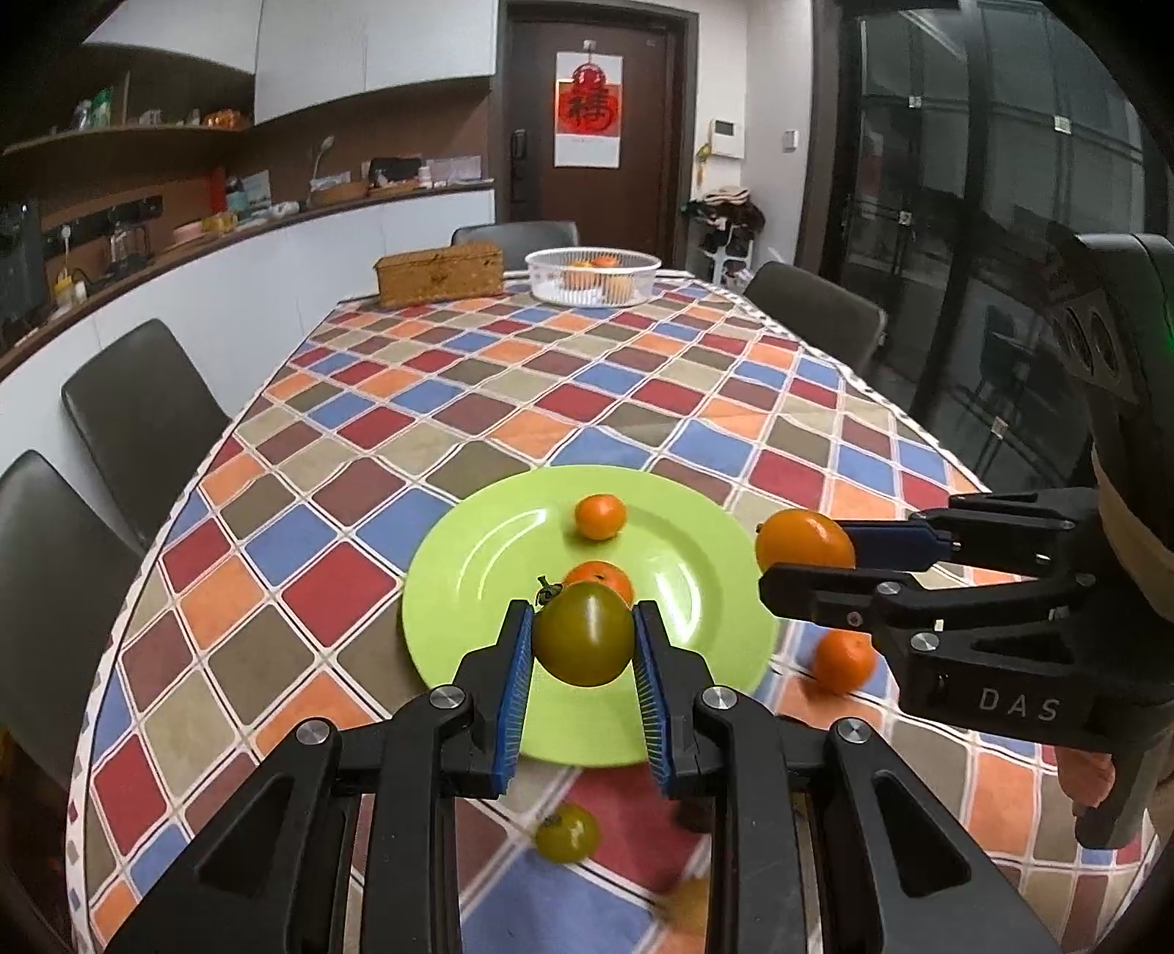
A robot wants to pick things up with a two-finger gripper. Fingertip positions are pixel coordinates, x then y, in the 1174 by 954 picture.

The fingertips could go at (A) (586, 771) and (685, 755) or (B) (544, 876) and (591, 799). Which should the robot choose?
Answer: B

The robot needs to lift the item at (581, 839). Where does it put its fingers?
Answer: [[514, 837], [622, 832]]

